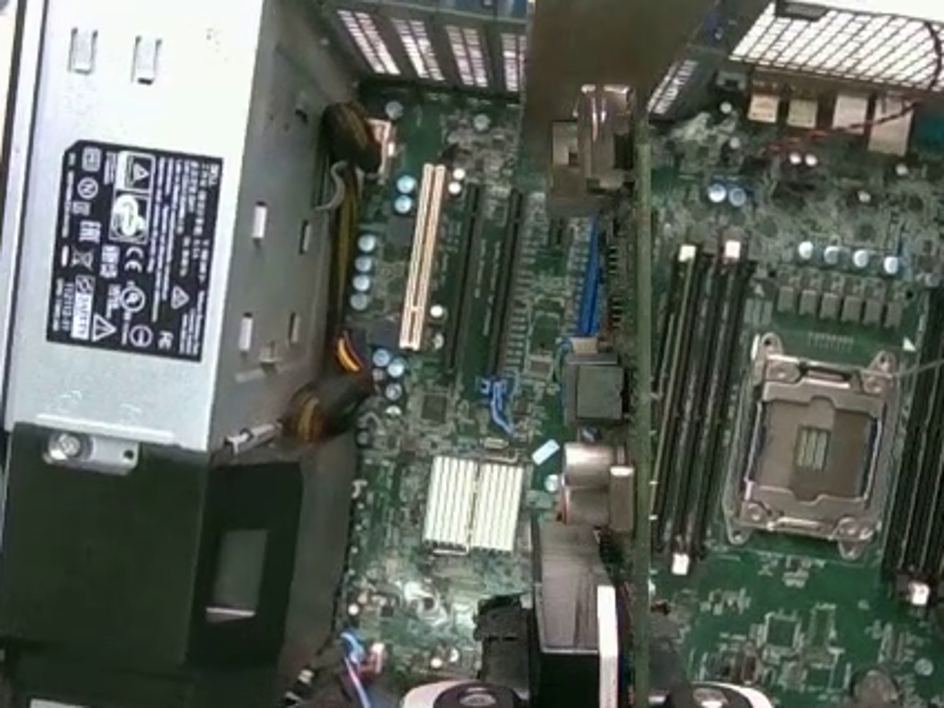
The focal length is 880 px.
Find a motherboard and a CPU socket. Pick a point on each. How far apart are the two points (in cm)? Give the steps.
Motherboard: pixel (840, 278), depth ~ 41.5 cm
CPU socket: pixel (816, 447), depth ~ 41.8 cm
Offset across the image ~ 8.1 cm
Depth offset = 41.8 - 41.5 = 0.3 cm
Straight-line distance = sqrt(offset across the image**2 + depth offset**2) = sqrt(8.1**2 + 0.3**2) = 8.1 cm
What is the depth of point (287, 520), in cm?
30.9
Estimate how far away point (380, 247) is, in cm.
41.4
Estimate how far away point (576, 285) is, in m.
0.417
